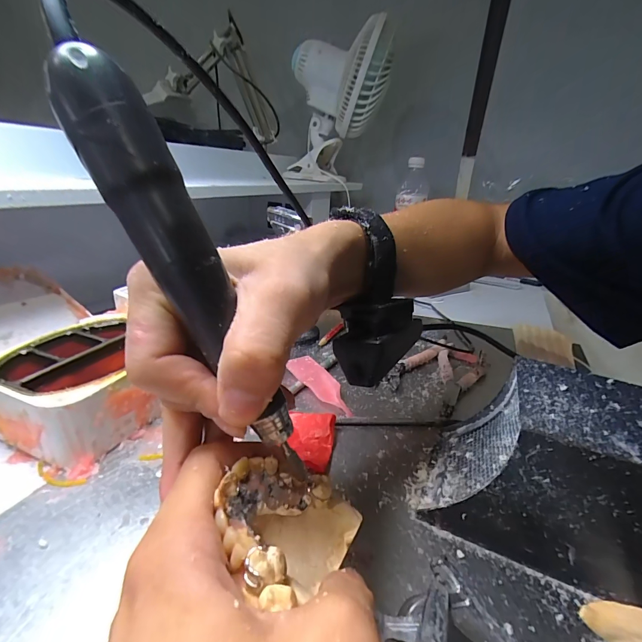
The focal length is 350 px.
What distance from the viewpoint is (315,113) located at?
842mm

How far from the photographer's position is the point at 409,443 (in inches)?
10.62

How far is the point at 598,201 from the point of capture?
0.746ft

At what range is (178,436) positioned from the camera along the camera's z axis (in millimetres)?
147

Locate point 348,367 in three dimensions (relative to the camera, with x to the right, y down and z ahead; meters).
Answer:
(0.017, 0.028, 0.209)

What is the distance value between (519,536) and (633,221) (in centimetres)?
20.0

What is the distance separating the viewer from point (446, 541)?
0.649 feet

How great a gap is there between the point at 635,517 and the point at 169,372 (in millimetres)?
208

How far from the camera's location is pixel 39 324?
330mm

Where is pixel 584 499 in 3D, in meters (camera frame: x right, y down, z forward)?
(0.123, 0.084, 0.161)

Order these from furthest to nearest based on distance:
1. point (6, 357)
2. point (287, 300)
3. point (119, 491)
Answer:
point (6, 357) → point (119, 491) → point (287, 300)

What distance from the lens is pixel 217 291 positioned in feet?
0.408

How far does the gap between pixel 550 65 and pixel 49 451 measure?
101.2 centimetres

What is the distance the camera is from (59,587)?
0.551 feet

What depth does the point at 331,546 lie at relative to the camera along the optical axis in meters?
0.139

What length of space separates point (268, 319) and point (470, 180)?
940 millimetres

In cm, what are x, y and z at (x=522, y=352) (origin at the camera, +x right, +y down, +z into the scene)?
(25.1, 3.9, 43.1)

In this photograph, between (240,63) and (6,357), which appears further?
(240,63)

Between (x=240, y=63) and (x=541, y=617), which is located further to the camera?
(x=240, y=63)

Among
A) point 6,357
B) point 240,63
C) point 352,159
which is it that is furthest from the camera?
point 240,63

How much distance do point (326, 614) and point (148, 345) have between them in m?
0.099
